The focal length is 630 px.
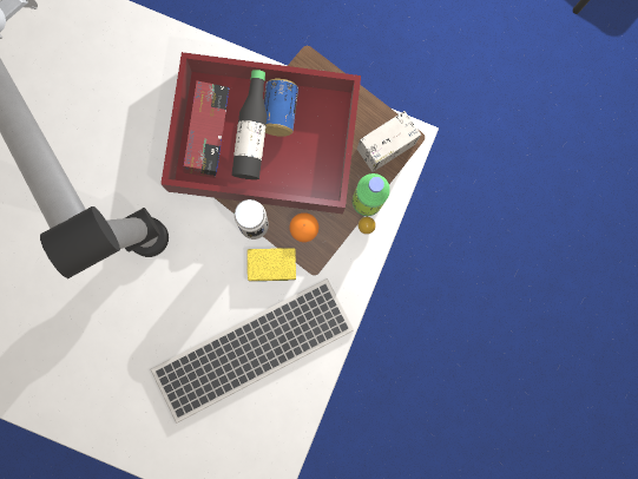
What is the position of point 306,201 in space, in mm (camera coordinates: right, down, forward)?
(-28, -82, 1372)

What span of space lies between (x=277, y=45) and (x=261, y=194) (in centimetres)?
115.6

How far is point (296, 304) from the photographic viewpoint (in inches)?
55.03

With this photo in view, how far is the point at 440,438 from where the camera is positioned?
7.106 ft

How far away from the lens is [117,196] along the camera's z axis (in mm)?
1436

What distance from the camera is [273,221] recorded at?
1439 millimetres

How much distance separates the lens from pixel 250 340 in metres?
1.386

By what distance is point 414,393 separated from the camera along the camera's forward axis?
7.168 ft

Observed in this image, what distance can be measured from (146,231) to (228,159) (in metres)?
0.280

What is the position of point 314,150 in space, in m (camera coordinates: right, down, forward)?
(-0.011, -0.204, 1.463)

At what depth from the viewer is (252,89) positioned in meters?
1.375

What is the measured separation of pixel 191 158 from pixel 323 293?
1.345 feet

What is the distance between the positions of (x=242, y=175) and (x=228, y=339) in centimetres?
35.8

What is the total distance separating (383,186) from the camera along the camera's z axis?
131.2 cm

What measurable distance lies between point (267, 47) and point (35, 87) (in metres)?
1.055

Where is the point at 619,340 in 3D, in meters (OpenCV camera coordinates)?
(1.062, 0.356, 2.237)

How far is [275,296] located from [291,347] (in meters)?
0.119

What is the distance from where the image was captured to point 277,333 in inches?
54.62
